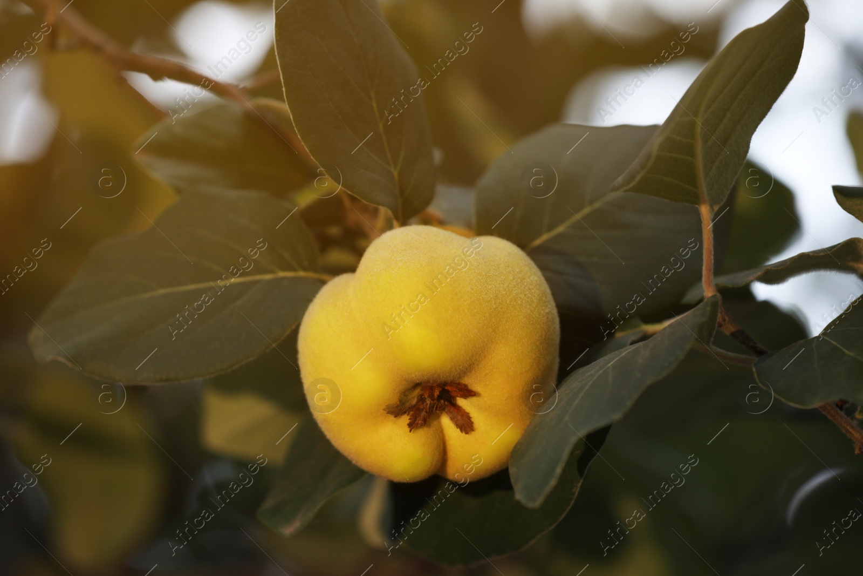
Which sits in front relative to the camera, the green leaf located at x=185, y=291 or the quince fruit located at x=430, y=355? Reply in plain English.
Of the green leaf located at x=185, y=291 and the quince fruit located at x=430, y=355, the one in front from the camera's view is the quince fruit.
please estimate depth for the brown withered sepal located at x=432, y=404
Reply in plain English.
The brown withered sepal located at x=432, y=404 sits 22.9 centimetres from the camera.
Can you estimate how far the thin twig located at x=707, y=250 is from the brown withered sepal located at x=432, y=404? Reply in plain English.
Taking depth into account, the brown withered sepal located at x=432, y=404 and the thin twig located at x=707, y=250 are 9.1 centimetres apart.
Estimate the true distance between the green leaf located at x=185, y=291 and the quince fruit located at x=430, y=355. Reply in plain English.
The 3D distance between the green leaf located at x=185, y=291 and the quince fruit located at x=430, y=355 comes to 10.3 centimetres.
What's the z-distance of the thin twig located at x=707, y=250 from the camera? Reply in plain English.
The photo places the thin twig located at x=707, y=250 at a depth of 23.0 centimetres.
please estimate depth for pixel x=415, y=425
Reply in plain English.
The estimated depth of pixel x=415, y=425 from the camera is 22.7 centimetres.
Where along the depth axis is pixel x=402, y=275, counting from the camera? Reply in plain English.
By my estimate, pixel x=402, y=275 is 21.4 centimetres from the camera.
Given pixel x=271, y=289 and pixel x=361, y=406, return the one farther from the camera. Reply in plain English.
Of pixel x=271, y=289 and pixel x=361, y=406, the more remote from the camera is pixel x=271, y=289.
